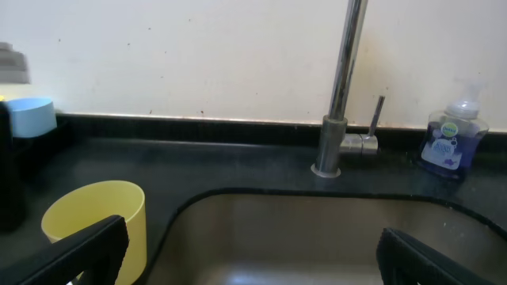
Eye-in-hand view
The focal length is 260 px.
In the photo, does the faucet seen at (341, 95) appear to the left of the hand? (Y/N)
N
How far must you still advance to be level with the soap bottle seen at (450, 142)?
297 mm
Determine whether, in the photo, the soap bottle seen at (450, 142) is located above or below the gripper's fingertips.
Above
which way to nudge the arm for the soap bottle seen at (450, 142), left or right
Right
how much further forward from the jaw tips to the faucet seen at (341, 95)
283 mm
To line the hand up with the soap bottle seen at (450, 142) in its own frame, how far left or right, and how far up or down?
Right by 312 mm, down by 119 mm
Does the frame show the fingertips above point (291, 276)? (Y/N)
Y
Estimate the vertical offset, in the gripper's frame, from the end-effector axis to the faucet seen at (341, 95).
Down by 37 mm
